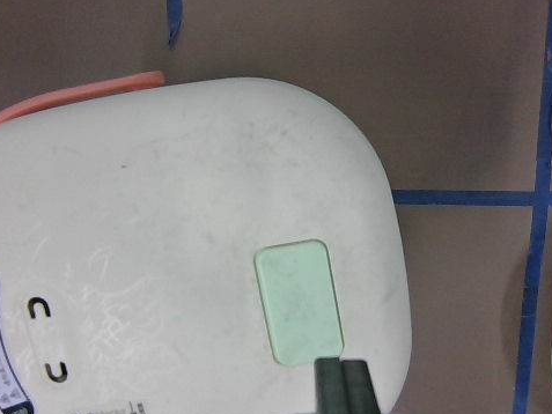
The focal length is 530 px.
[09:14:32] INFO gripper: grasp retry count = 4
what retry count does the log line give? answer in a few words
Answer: 4
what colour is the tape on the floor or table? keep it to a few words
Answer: blue
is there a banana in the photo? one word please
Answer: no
The spot at <299, 302>: less than 29 centimetres from camera?
Answer: yes
Where along the depth axis is the surface at <478, 41>, counting from the camera, in cm? Roughly is fine.
Answer: around 33 centimetres
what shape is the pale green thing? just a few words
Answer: rectangle with rounded corners
Given the surface at <286, 207> and the surface at <493, 20>, return the one closer to the camera.
Answer: the surface at <286, 207>
